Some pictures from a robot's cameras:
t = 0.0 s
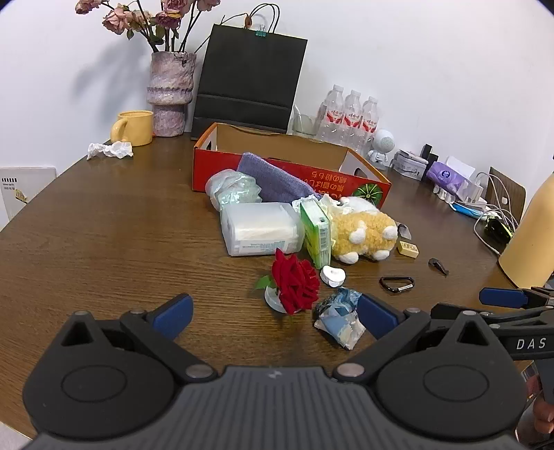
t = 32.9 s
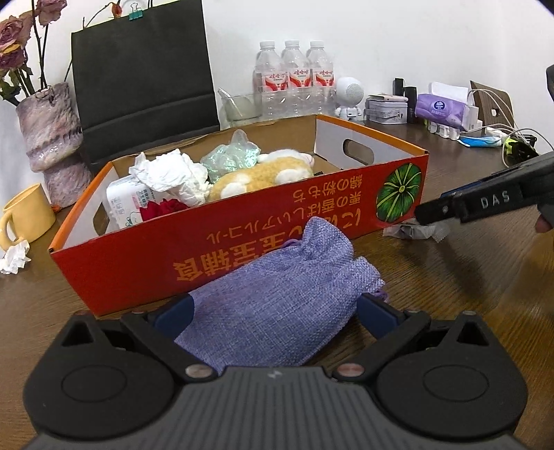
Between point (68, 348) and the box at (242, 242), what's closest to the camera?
point (68, 348)
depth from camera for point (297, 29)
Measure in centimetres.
48.7
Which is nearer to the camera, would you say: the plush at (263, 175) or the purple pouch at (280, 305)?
purple pouch
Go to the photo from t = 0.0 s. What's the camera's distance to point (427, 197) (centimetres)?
67.5
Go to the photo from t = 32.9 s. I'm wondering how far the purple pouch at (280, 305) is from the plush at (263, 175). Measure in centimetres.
12.7
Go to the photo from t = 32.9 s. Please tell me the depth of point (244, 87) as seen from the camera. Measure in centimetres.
52.9
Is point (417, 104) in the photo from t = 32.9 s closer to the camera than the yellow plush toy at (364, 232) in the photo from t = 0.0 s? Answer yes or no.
No.
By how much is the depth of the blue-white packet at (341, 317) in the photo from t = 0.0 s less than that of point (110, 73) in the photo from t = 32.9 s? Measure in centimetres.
10.4
